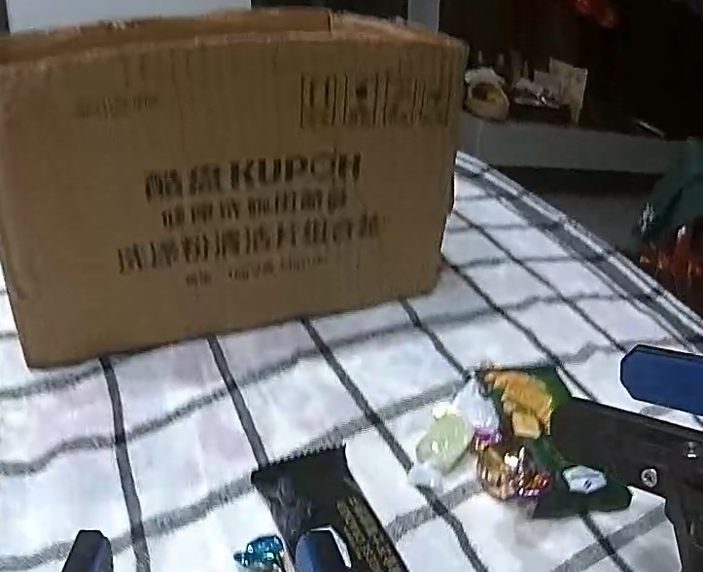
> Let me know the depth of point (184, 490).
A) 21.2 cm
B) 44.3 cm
A) 21.2 cm
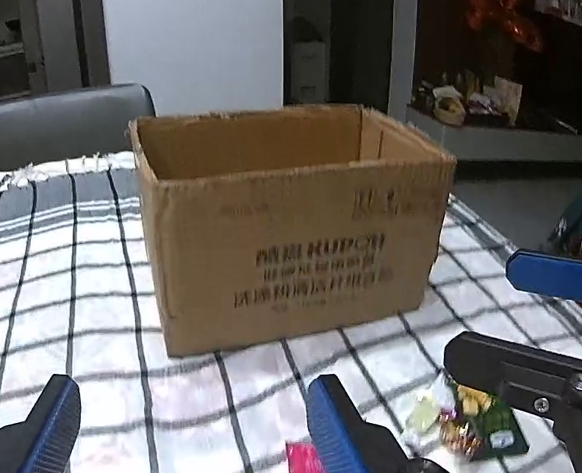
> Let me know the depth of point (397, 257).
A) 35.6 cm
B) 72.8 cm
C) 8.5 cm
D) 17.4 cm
A) 35.6 cm
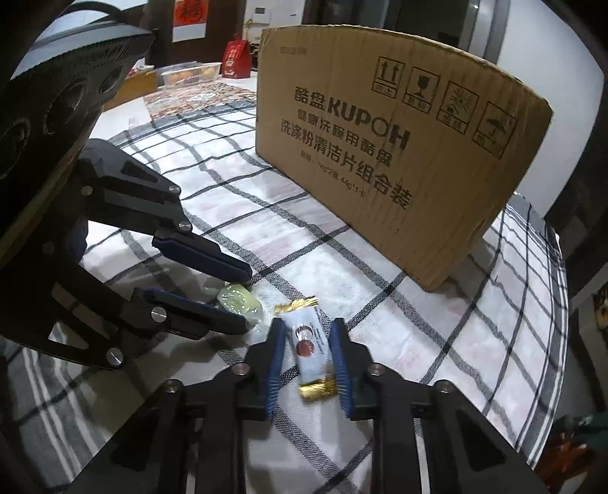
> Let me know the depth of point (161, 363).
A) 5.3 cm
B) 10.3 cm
B) 10.3 cm
